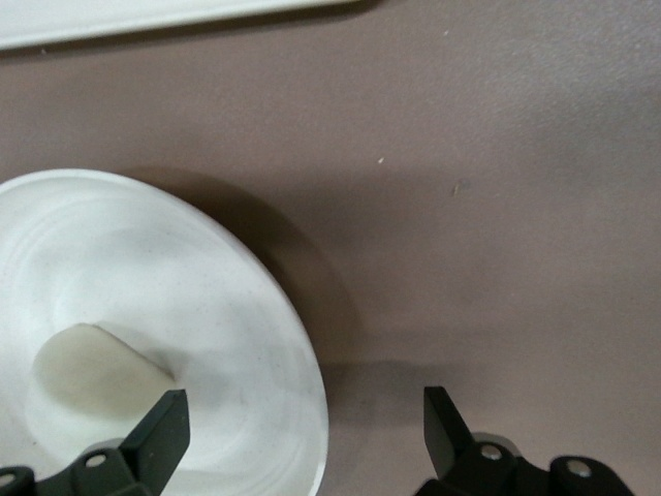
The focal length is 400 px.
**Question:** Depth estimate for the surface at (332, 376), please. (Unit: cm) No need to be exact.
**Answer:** 18 cm

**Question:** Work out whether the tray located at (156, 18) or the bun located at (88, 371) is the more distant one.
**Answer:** The bun

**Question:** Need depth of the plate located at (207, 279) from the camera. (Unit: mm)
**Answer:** 173 mm

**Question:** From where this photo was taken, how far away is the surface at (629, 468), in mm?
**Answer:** 160 mm

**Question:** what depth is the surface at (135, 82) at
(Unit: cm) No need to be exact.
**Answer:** 16 cm

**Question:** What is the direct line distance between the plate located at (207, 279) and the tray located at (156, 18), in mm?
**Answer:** 101 mm

